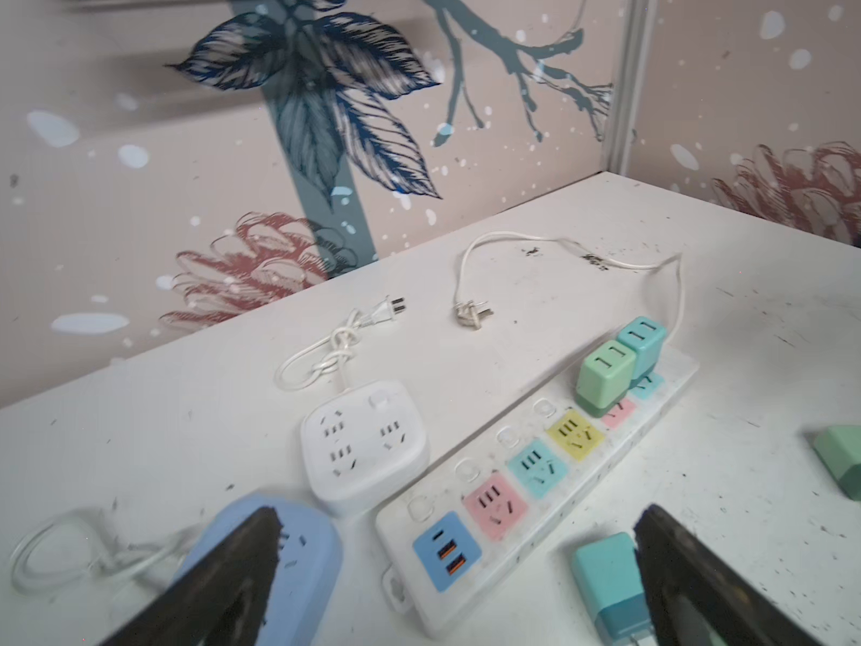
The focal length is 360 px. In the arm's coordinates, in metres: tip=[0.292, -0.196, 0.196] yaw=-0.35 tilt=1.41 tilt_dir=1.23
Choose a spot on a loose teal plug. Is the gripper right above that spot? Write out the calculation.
Loose teal plug: pixel (609, 577)
Where the gripper would land: below the picture
Offset right in the picture: about 0.080 m
Offset up in the picture: about 0.042 m
Picture right, in the arm's axes = (cos(yaw), sin(yaw)) = (cos(-0.35), sin(-0.35)) = (0.939, -0.343)
Picture up, in the arm's axes = (-sin(yaw), cos(yaw)) = (0.343, 0.939)
Move = offset right * picture right + offset up * picture up = 0.080 * (0.939, -0.343) + 0.042 * (0.343, 0.939) = (0.090, 0.012) m
Goal = tip + move = (0.292, -0.196) + (0.090, 0.012) = (0.382, -0.184) m
Length of the move = sqrt(0.090^2 + 0.012^2) = 0.091 m
Lined up (within 0.02 m)? 0.091 >= 0.02, so no
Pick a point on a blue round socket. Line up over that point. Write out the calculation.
Blue round socket: pixel (310, 558)
Where the gripper would land: below the picture
Offset right in the picture: about -0.107 m
Offset up in the picture: about 0.060 m
Picture right, in the arm's axes = (cos(yaw), sin(yaw)) = (cos(-0.35), sin(-0.35)) = (0.939, -0.343)
Picture up, in the arm's axes = (-sin(yaw), cos(yaw)) = (0.343, 0.939)
Move = offset right * picture right + offset up * picture up = -0.107 * (0.939, -0.343) + 0.060 * (0.343, 0.939) = (-0.080, 0.093) m
Goal = tip + move = (0.292, -0.196) + (-0.080, 0.093) = (0.212, -0.103) m
Length of the move = sqrt((-0.080)^2 + 0.093^2) = 0.123 m
Lined up already (within 0.02 m)? 0.123 >= 0.02, so no
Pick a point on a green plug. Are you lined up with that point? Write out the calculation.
Green plug: pixel (606, 372)
Where the gripper would land: below the picture
Offset right in the picture: about 0.107 m
Offset up in the picture: about 0.148 m
Picture right, in the arm's axes = (cos(yaw), sin(yaw)) = (cos(-0.35), sin(-0.35)) = (0.939, -0.343)
Picture up, in the arm's axes = (-sin(yaw), cos(yaw)) = (0.343, 0.939)
Move = offset right * picture right + offset up * picture up = 0.107 * (0.939, -0.343) + 0.148 * (0.343, 0.939) = (0.151, 0.102) m
Goal = tip + move = (0.292, -0.196) + (0.151, 0.102) = (0.443, -0.094) m
Length of the move = sqrt(0.151^2 + 0.102^2) = 0.182 m
Lined up (within 0.02 m)? 0.182 >= 0.02, so no
